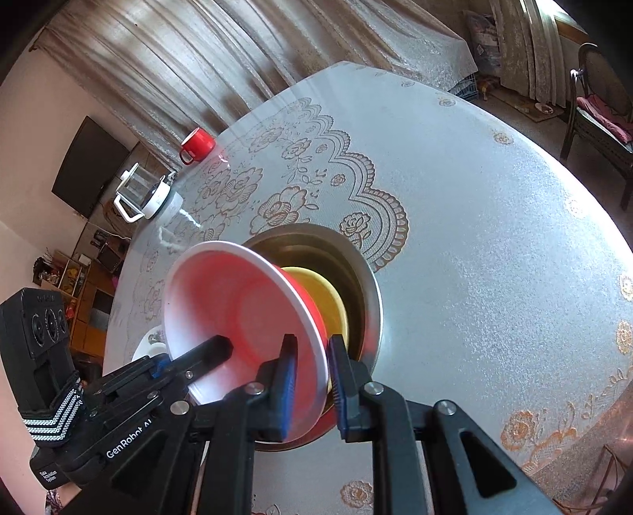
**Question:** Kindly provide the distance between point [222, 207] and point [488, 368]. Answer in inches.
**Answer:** 17.1

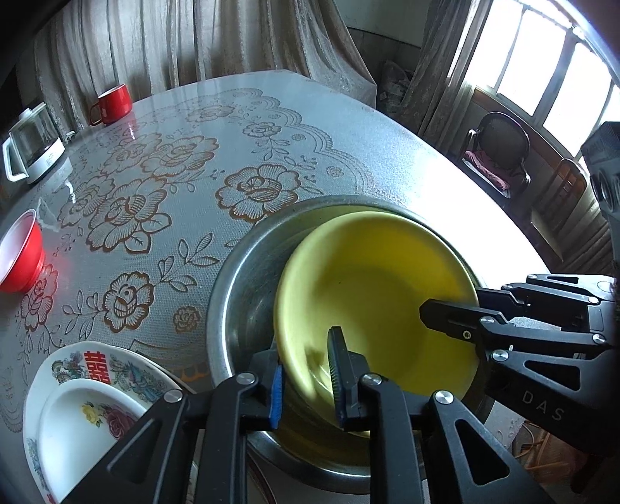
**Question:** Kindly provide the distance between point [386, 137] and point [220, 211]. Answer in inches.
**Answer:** 11.8

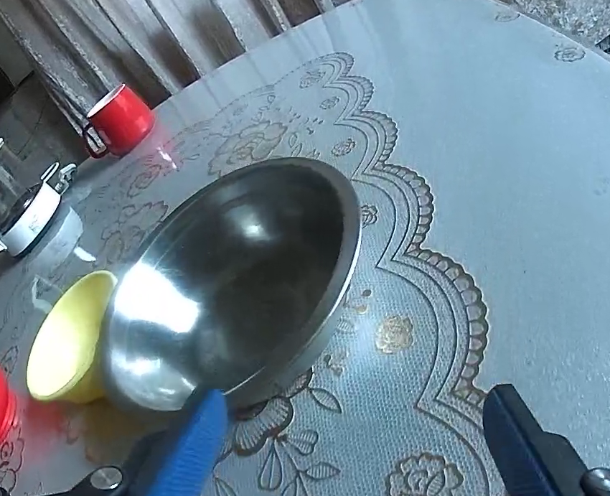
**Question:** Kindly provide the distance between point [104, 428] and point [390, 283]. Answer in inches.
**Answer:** 8.8

